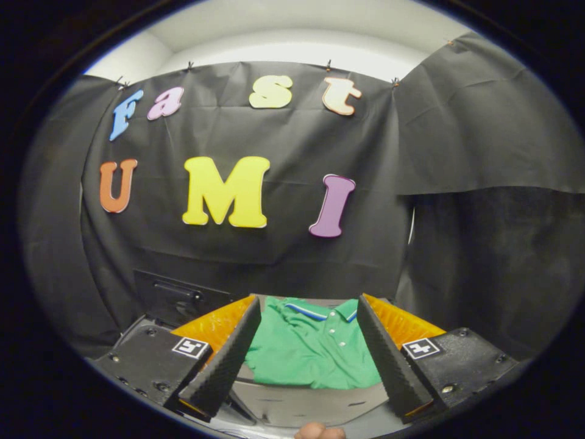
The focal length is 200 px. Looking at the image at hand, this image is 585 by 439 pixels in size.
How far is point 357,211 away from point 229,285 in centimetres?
63.8

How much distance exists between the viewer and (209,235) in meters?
0.731

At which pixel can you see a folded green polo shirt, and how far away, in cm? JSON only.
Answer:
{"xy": [309, 350], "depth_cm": 24.3}

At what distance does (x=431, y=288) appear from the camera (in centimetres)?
57.8

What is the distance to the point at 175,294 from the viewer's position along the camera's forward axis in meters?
0.442

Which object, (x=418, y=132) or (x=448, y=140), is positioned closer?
(x=448, y=140)

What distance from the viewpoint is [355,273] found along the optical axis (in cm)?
78.2

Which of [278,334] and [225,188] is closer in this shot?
[278,334]

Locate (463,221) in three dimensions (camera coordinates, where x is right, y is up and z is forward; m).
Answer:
(0.560, -0.004, 0.463)

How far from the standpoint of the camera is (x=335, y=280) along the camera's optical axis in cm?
78.0

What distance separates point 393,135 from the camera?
759 mm

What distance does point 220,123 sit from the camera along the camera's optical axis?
685 millimetres

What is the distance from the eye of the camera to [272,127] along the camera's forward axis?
709 millimetres

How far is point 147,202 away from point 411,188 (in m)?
1.126

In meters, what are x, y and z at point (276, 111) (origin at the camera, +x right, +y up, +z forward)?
(-0.077, 0.518, 0.701)

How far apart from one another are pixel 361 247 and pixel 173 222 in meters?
0.798

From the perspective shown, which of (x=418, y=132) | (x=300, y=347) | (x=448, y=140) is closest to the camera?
(x=300, y=347)

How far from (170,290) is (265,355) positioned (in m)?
0.371
